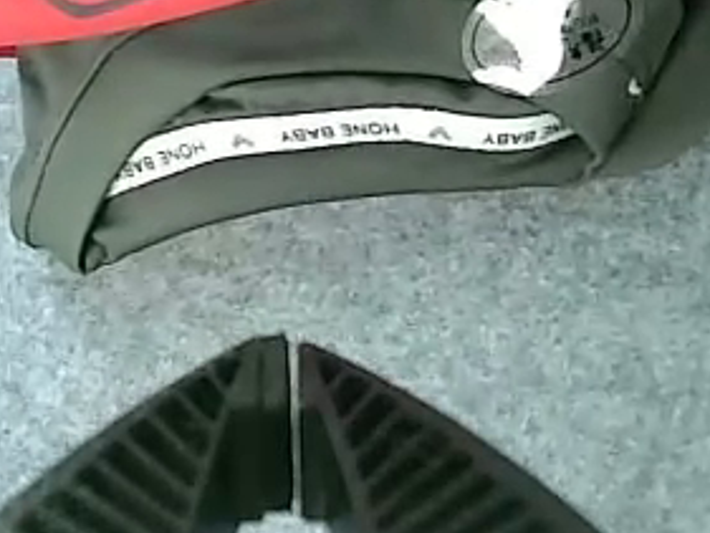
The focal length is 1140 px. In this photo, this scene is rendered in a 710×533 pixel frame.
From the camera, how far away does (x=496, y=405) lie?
0.278 meters

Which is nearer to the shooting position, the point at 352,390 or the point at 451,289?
the point at 352,390

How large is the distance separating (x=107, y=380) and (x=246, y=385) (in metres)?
0.178

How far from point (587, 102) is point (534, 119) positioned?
0.038ft

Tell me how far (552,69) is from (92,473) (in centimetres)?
14.8

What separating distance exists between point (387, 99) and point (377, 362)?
7.4cm

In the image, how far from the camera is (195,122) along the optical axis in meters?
0.249

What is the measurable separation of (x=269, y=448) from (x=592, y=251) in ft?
0.513

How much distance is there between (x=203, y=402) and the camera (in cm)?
12.8

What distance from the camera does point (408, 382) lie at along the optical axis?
282 mm

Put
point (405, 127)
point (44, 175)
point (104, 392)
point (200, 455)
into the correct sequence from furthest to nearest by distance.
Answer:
point (104, 392) → point (44, 175) → point (405, 127) → point (200, 455)

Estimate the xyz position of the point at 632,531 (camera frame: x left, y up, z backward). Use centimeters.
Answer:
(-6.5, -6.2, -27.5)

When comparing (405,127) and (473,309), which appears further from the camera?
(473,309)

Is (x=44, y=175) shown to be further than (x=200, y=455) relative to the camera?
Yes

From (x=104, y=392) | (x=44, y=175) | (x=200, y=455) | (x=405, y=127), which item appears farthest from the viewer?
(x=104, y=392)

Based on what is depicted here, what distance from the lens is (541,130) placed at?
24.0cm

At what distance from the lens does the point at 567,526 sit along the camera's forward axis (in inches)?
4.06

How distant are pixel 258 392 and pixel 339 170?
126 mm

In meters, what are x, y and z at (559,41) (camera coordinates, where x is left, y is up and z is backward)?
(-0.042, 0.046, -0.229)

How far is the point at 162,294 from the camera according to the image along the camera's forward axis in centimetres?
29.4

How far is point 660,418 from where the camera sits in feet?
0.886

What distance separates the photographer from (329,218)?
0.926 ft

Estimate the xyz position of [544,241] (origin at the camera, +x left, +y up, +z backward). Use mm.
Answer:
(-45, 6, -271)
